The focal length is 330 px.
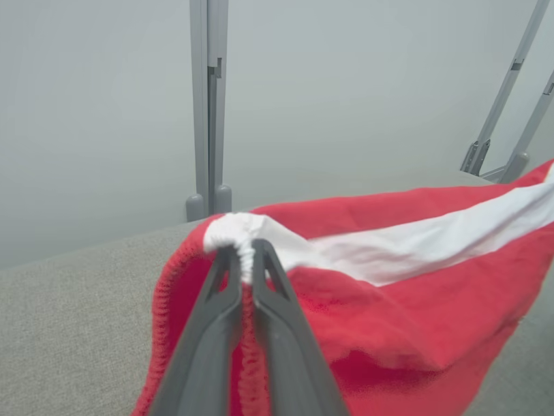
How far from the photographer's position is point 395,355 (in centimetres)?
13.1

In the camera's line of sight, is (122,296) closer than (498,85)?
Yes

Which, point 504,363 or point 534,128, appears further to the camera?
point 534,128

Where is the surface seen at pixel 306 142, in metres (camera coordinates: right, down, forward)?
(0.072, -0.158, 0.817)

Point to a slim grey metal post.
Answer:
[208, 86]

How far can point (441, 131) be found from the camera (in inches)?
42.43

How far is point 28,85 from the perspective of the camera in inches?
18.18

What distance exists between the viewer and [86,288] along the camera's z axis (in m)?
0.298

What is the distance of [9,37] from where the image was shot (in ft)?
1.395

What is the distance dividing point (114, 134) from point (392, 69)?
65.6cm

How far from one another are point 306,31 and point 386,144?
16.72 inches

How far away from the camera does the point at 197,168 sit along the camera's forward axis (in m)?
0.691

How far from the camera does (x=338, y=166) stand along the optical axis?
920 millimetres

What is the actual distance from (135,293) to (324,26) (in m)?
0.632

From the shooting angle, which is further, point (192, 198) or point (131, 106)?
point (192, 198)

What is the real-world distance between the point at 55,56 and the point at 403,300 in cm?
55.4

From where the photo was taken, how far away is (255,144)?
74.8cm

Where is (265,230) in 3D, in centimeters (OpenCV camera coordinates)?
(-0.4, 0.8, 11.3)
